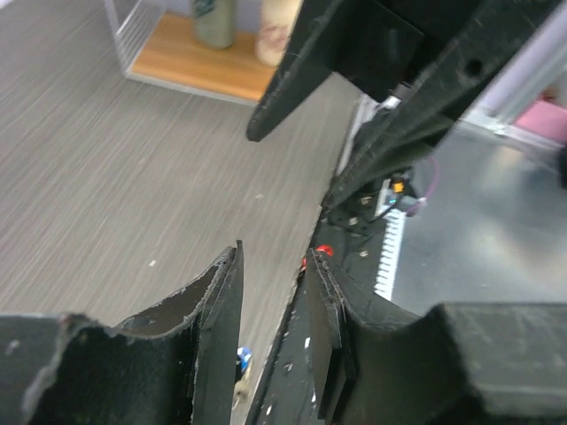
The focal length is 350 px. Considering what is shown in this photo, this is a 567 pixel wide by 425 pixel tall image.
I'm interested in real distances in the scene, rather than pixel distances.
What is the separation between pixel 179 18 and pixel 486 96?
0.662m

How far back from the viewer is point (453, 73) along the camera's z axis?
0.139 metres

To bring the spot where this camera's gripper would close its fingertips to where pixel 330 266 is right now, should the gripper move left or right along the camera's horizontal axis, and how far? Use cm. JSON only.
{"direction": "right", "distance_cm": 1.9}

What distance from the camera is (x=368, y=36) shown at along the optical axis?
181mm

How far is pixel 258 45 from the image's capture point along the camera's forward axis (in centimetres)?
67.2

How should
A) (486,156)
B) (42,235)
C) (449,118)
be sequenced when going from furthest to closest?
1. (486,156)
2. (42,235)
3. (449,118)

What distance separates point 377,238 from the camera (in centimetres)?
54.6

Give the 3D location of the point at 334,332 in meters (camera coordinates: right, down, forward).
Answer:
(0.012, 0.029, 0.086)

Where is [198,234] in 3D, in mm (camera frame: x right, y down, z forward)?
(-123, 29, 503)

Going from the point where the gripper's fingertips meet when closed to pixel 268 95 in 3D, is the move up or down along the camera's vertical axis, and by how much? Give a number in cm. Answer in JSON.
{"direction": "up", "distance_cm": 7.6}

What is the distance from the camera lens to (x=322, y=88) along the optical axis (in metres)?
0.697

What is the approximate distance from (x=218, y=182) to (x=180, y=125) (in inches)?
5.29

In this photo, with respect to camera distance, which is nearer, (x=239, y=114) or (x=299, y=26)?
(x=299, y=26)

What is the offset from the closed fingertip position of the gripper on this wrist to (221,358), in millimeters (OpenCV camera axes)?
(-14, 22, -53)

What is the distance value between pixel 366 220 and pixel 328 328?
47.3 cm

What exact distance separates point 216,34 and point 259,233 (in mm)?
404

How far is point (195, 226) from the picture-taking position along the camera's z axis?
0.509 meters

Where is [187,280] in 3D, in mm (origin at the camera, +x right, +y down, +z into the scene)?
(-131, 89, 469)

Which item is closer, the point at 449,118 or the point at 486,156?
the point at 449,118

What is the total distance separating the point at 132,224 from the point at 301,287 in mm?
257

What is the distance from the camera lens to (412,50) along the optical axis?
0.558ft

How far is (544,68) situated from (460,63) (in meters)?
0.666

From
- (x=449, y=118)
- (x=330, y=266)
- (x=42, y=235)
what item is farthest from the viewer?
(x=42, y=235)

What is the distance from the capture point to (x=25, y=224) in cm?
47.1

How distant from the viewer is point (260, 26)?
0.636 m

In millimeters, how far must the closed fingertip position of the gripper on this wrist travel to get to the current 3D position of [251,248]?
361
